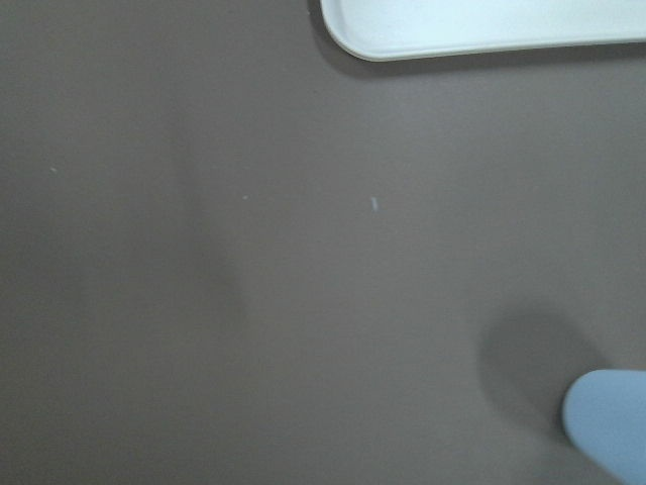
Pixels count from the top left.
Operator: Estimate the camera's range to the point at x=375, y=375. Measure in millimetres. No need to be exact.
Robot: 289 mm.
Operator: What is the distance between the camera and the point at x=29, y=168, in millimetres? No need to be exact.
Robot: 277 mm.
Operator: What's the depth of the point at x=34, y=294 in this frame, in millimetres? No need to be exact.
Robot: 272 mm.
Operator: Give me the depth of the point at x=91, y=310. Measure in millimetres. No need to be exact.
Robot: 274 mm.
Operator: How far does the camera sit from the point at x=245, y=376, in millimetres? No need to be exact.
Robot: 281 mm.
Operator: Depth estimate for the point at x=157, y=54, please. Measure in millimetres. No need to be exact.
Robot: 292 mm.
